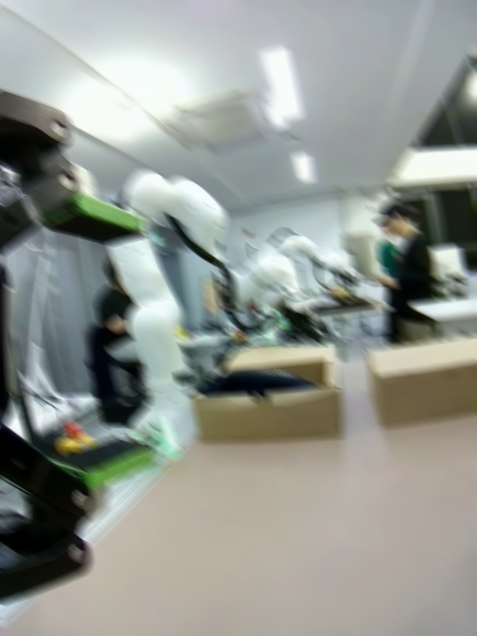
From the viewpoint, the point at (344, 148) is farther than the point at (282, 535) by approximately 3.3 m.
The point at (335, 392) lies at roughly 0.5 m from the camera.
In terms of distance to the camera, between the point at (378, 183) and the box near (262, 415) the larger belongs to the point at (378, 183).
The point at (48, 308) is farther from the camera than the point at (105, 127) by 1.3 m.
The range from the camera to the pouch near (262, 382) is 0.6 m.
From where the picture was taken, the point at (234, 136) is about 3.1 m away.
